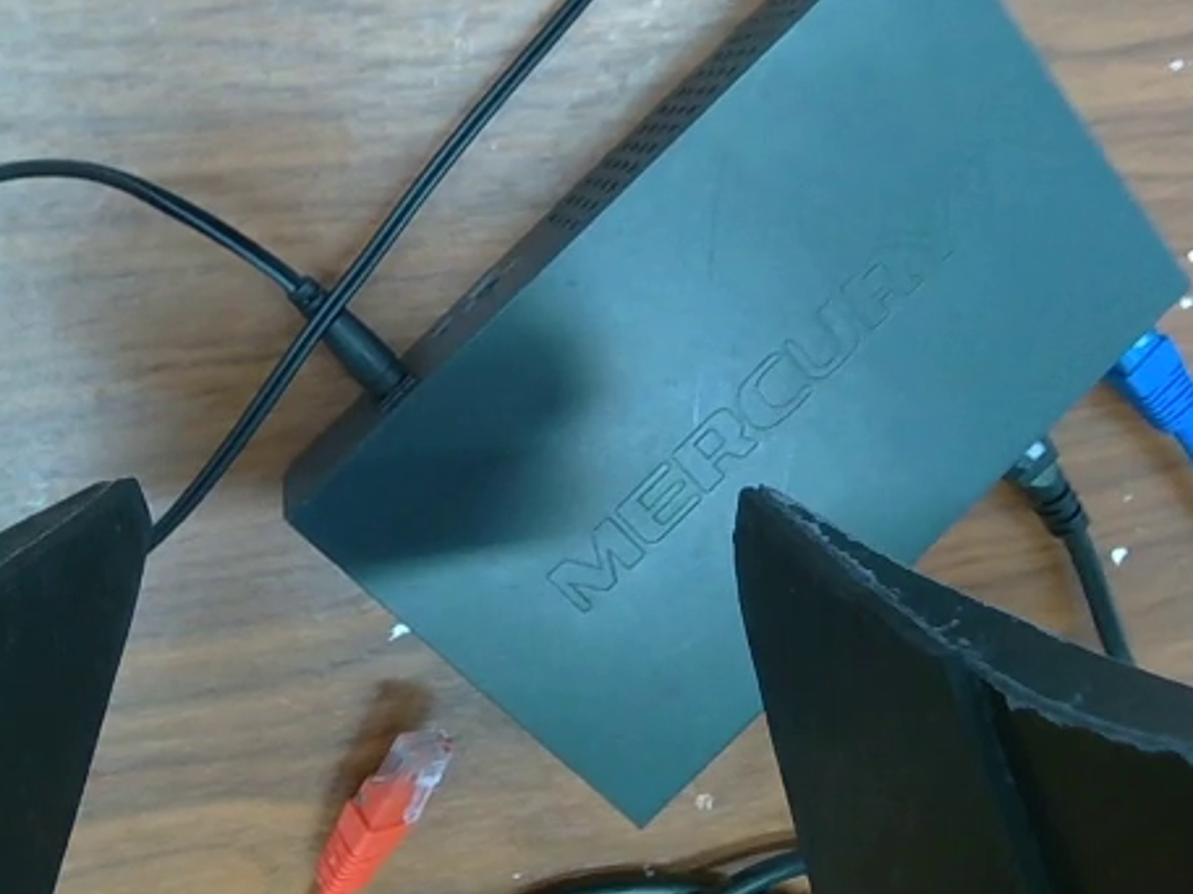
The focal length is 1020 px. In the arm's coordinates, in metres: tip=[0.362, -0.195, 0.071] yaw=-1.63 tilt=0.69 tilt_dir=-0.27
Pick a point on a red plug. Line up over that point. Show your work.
Red plug: pixel (391, 798)
Where the gripper would land: (413, 453)
Error right in the image ≈ -0.004 m
Error up in the image ≈ -0.074 m
Image right, in the arm's axes = (cos(yaw), sin(yaw)) = (cos(-1.63), sin(-1.63)) = (-0.059, -0.998)
Image up, in the arm's axes = (-sin(yaw), cos(yaw)) = (0.998, -0.059)
Move = error right × image right + error up × image up = -0.004 × (-0.059, -0.998) + (-0.074) × (0.998, -0.059) = (-0.074, 0.008) m
Goal = tip + move = (0.362, -0.195) + (-0.074, 0.008) = (0.288, -0.187) m
Length of the move = √((-0.074)² + 0.008²) = 0.074 m
Lined up before moving (within 0.02 m)? 0.074 ≥ 0.02, so no
